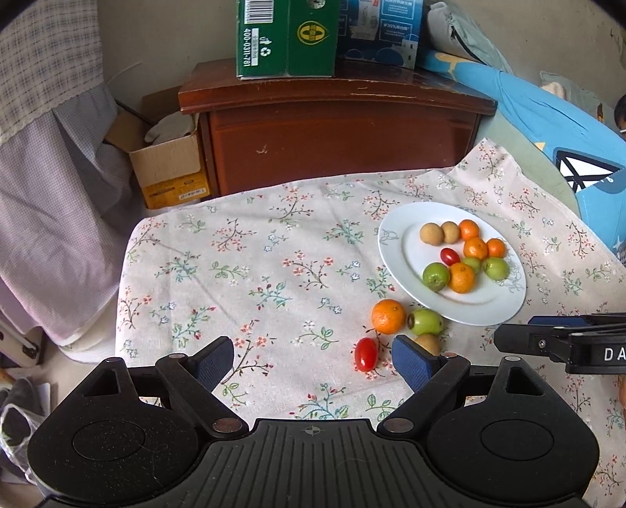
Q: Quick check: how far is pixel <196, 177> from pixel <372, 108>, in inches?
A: approx. 13.2 inches
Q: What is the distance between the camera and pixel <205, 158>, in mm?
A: approx. 349 millimeters
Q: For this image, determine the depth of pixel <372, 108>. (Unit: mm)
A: approx. 352 millimeters
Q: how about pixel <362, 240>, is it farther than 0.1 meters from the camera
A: yes
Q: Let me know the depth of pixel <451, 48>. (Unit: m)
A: approx. 0.416 meters
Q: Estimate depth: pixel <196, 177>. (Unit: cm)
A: approx. 49.5 centimeters
